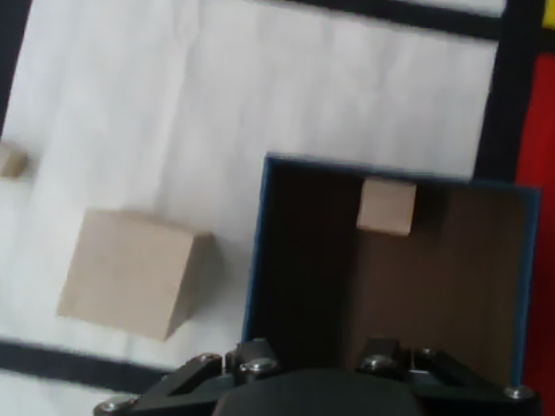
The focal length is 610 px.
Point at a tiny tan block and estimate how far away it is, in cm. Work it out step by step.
Pixel: (387, 205)
Edge pixels: (361, 202), (412, 210)
Span in the image = √((412 - 361)² + (210 - 202)²) = 52 px
Physical span ≈ 3.0 cm
Distance from the camera = focal length · physical span / span in the image = 610 · 3.0 / 52 = 35.2 cm
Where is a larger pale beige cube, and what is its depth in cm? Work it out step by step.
Pixel: (129, 290)
Edge pixels: (118, 329), (151, 218)
Span in the image = √((151 - 118)² + (329 - 218)²) = 116 px
Physical span ≈ 6.0 cm
Distance from the camera = focal length · physical span / span in the image = 610 · 6.0 / 116 = 31.6 cm
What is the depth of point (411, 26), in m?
0.39
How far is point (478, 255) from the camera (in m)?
0.38
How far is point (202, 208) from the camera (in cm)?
38.1
